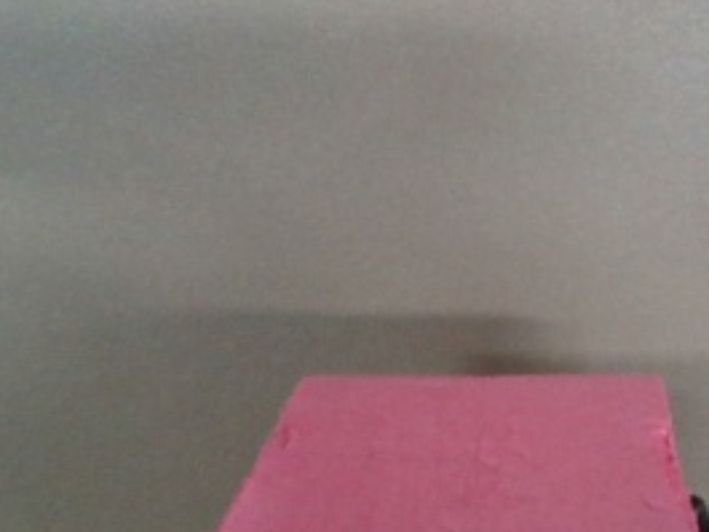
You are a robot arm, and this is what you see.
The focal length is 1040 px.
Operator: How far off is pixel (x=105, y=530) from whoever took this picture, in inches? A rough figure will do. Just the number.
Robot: 9
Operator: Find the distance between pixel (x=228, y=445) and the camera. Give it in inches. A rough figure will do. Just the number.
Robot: 9
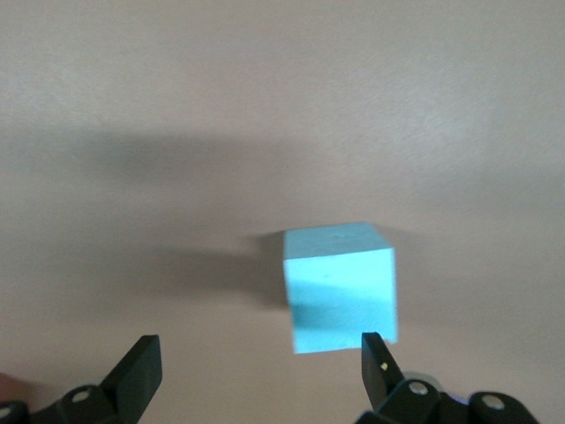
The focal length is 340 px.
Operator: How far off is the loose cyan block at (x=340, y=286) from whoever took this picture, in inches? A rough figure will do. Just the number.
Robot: 8
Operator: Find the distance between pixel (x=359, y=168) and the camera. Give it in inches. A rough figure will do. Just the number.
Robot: 9
